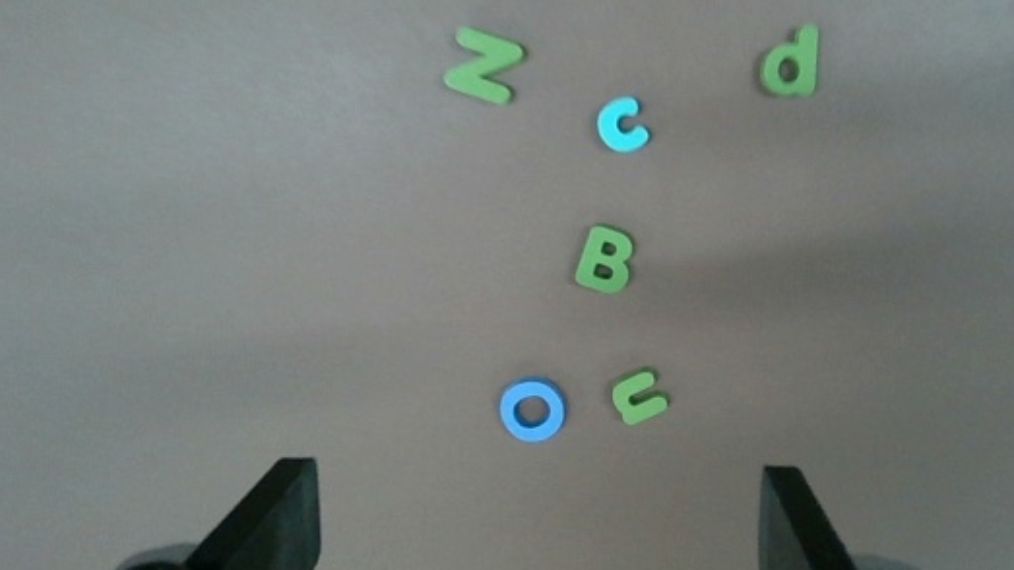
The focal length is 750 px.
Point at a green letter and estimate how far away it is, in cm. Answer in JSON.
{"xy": [609, 249], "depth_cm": 37.6}
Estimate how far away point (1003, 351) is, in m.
0.381
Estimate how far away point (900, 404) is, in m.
0.386
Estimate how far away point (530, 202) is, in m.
0.372
